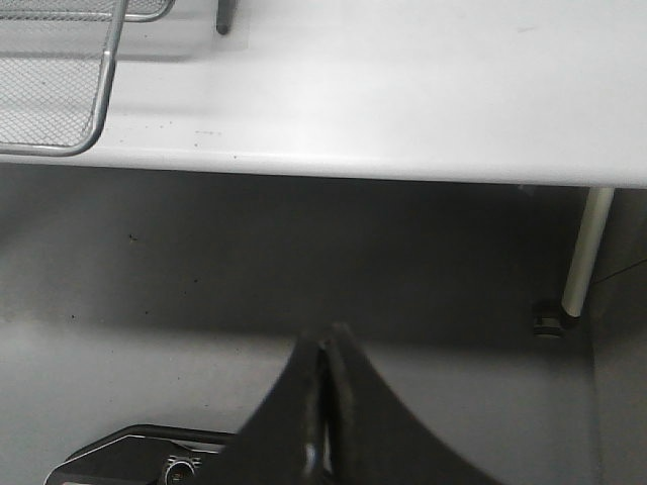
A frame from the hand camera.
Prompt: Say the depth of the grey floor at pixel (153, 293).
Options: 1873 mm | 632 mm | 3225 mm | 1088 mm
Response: 1088 mm

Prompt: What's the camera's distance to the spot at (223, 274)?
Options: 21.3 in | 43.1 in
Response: 43.1 in

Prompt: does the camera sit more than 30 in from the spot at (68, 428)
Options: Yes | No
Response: Yes

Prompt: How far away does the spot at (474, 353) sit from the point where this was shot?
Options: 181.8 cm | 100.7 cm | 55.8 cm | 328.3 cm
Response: 100.7 cm

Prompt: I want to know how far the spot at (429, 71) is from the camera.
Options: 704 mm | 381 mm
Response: 381 mm

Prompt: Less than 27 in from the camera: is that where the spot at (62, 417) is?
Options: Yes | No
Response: No

